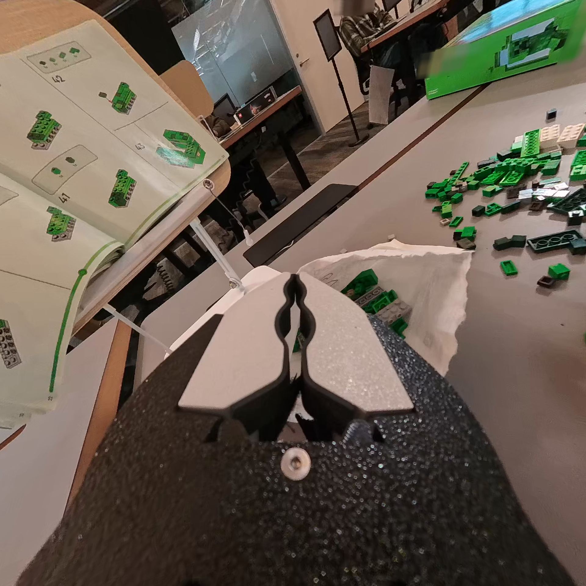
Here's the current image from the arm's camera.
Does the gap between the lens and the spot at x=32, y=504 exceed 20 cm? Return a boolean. True
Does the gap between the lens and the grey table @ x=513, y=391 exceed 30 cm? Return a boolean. False
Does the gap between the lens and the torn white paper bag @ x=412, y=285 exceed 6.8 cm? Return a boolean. True
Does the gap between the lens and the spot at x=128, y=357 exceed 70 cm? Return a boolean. False
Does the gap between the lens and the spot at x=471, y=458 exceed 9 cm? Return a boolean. False
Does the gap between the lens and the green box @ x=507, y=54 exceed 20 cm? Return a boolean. True
